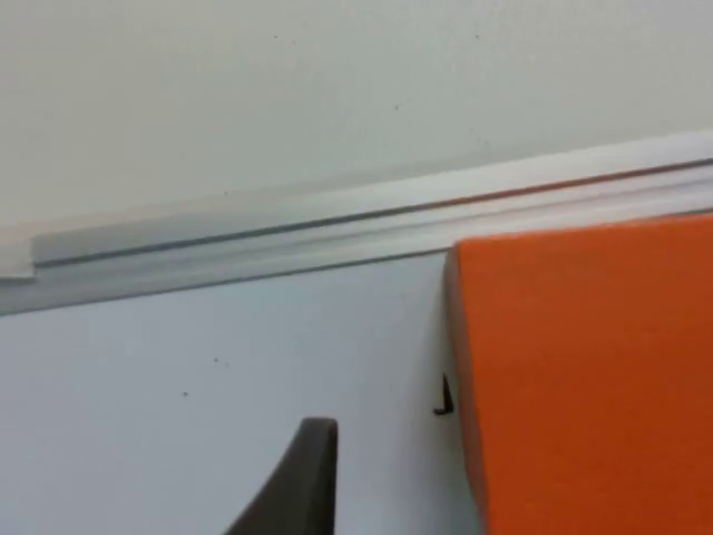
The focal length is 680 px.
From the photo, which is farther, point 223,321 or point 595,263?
point 223,321

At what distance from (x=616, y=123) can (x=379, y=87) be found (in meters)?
0.06

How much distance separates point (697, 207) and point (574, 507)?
8.4 centimetres

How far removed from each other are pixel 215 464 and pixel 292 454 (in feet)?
0.22

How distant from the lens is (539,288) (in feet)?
0.35

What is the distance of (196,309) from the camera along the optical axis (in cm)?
16.2

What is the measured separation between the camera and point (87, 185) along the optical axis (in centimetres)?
16.6

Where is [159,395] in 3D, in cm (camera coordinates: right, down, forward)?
(-4.6, 2.6, 16.2)

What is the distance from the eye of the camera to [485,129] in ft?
0.53

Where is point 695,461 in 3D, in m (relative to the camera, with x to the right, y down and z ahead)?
(0.052, 0.027, 0.104)

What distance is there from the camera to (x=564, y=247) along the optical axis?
10.8cm

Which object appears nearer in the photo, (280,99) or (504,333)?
(504,333)

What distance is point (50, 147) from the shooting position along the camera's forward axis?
16.7cm

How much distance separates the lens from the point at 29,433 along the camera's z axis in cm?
16.4

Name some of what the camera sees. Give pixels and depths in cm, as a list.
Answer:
- orange cube (578, 380): 10.7 cm

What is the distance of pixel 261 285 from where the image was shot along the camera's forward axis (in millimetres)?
161
